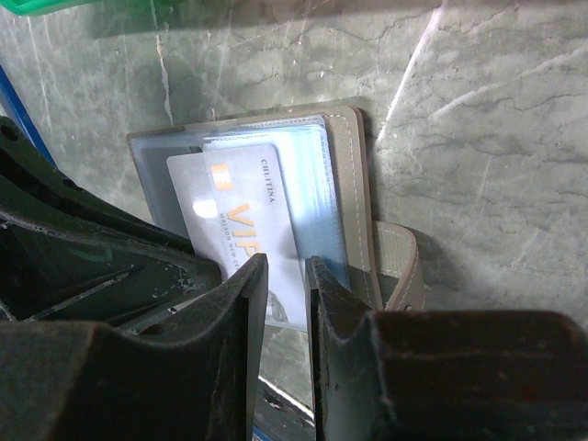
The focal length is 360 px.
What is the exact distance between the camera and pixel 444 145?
106 mm

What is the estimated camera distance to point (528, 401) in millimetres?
30

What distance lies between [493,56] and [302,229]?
0.09m

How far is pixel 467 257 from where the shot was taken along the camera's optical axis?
0.372 ft

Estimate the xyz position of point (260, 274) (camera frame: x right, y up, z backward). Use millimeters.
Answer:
(-14, -19, -124)

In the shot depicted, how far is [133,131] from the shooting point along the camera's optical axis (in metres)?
0.22

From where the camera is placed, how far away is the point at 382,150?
0.12 meters

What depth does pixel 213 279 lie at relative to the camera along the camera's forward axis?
0.570 feet

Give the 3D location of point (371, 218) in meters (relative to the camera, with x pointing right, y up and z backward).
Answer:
(0.026, 0.000, -0.131)

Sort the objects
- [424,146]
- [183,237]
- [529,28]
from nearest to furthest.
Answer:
1. [529,28]
2. [424,146]
3. [183,237]

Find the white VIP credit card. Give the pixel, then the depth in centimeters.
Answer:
[241,220], 15.9 centimeters

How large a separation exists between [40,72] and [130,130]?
5.22 inches

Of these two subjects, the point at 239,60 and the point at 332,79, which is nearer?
the point at 332,79

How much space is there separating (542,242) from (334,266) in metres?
0.07

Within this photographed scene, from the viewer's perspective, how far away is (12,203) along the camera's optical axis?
0.13 metres

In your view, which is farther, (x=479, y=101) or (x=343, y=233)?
(x=343, y=233)

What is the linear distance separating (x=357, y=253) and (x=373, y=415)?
0.10m

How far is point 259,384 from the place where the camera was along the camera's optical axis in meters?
0.23
